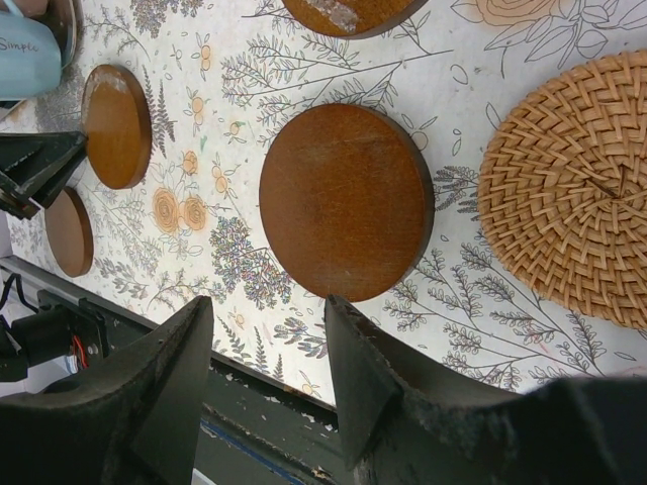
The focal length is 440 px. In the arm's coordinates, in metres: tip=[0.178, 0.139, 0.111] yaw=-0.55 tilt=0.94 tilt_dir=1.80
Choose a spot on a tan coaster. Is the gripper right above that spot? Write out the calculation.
Tan coaster: pixel (346, 194)
Where the gripper would land: (405, 248)
Offset right in the picture ≈ -0.034 m
Offset up in the picture ≈ 0.024 m
Picture right, in the arm's axes = (cos(yaw), sin(yaw)) = (cos(-0.55), sin(-0.55)) = (0.853, -0.523)
Picture up, in the arm's axes = (-sin(yaw), cos(yaw)) = (0.523, 0.853)
Move = offset right · picture right + offset up · picture up = -0.034 · (0.853, -0.523) + 0.024 · (0.523, 0.853) = (-0.016, 0.038) m
New position = tip + move = (0.178, 0.139) + (-0.016, 0.038) = (0.162, 0.177) m
Length of the move = √((-0.016)² + 0.038²) = 0.041 m
Lined up (within 0.02 m)? 0.041 ≥ 0.02, so no
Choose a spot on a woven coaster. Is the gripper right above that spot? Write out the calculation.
Woven coaster: pixel (586, 184)
Where the gripper would land: (405, 248)
Offset right in the picture ≈ 0.069 m
Offset up in the picture ≈ 0.037 m
Picture right, in the arm's axes = (cos(yaw), sin(yaw)) = (cos(-0.55), sin(-0.55)) = (0.853, -0.523)
Picture up, in the arm's axes = (-sin(yaw), cos(yaw)) = (0.523, 0.853)
Move = offset right · picture right + offset up · picture up = 0.069 · (0.853, -0.523) + 0.037 · (0.523, 0.853) = (0.078, -0.005) m
New position = tip + move = (0.178, 0.139) + (0.078, -0.005) = (0.256, 0.134) m
Length of the move = √(0.078² + (-0.005)²) = 0.078 m
Lined up (within 0.02 m)? 0.078 ≥ 0.02, so no
